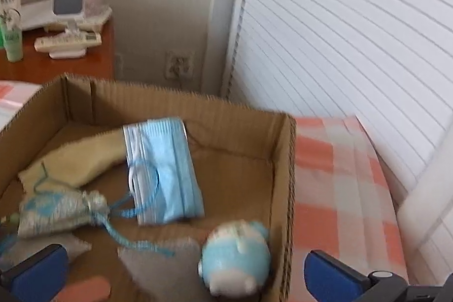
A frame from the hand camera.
Work out how far the blue face mask is from the camera's viewpoint.
=> 30.1 centimetres
Work out how far the round blue-and-white plush toy is from the camera's viewpoint.
=> 23.0 centimetres
Work out how far the tasselled sachet is from the camera's viewpoint.
=> 27.3 centimetres
Work out how far the yellowish cloth is from the camera's viewpoint.
=> 33.6 centimetres
With the gripper opened to 10 centimetres, will the round blue-and-white plush toy fit between the fingers? Reply YES or NO.
=> YES
How far apart, point to point, are the tasselled sachet at column 57, row 211 and the blue face mask at column 163, row 167?
=> 9.3 centimetres
Estimate, in the real 3D scene, the distance from the yellowish cloth at column 82, row 162 to the round blue-and-white plush toy at column 236, row 261.
=> 18.0 centimetres
